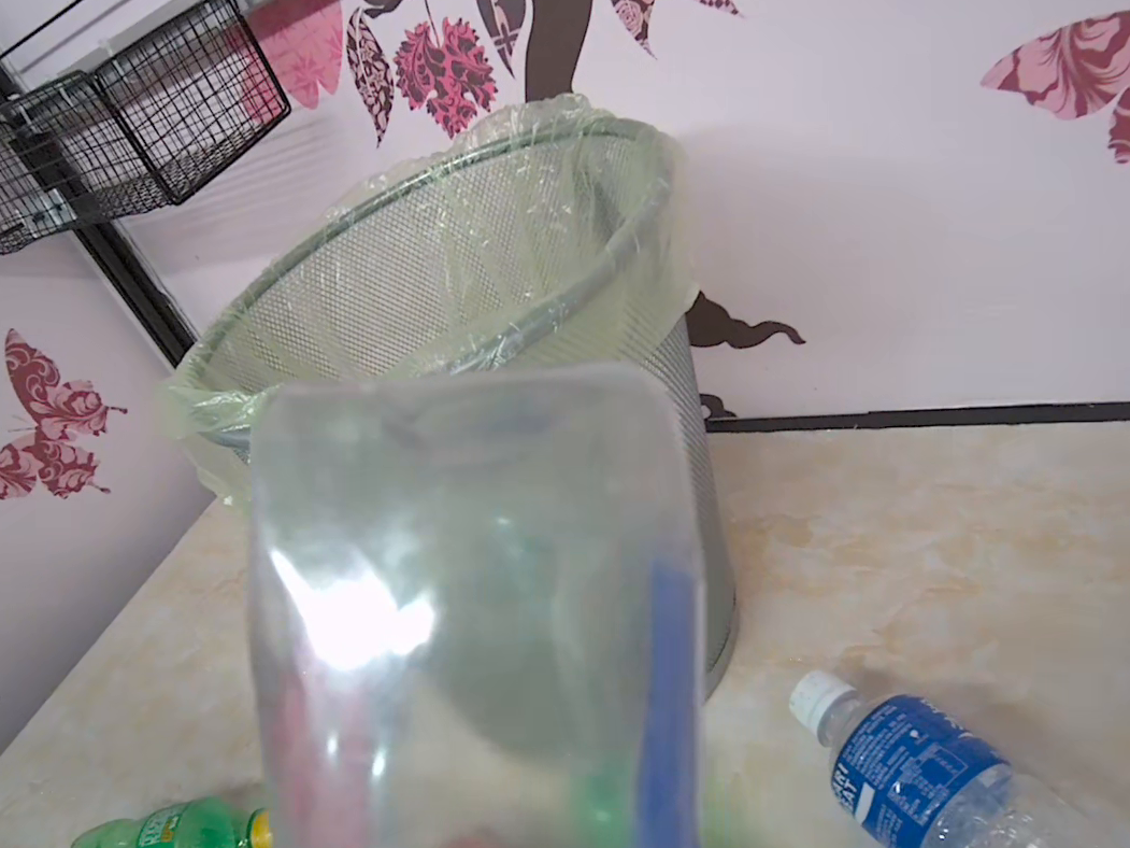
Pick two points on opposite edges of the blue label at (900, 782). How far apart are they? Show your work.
Physical size ≈ 6.0 cm
Opposite edges: (866, 829), (947, 719)
Size in pixels = √((947 - 866)² + (829 - 719)²) = 137 px
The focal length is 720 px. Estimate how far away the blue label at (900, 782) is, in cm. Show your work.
Depth = focal length × physical size / size in pixels = 720 × 6.0 / 137 = 31.5 cm
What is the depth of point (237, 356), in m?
0.410
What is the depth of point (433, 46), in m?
0.551
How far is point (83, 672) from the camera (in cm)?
74.0
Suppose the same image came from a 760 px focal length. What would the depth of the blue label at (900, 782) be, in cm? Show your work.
Depth = focal length × physical size / size in pixels = 760 × 6.0 / 137 = 33.3 cm
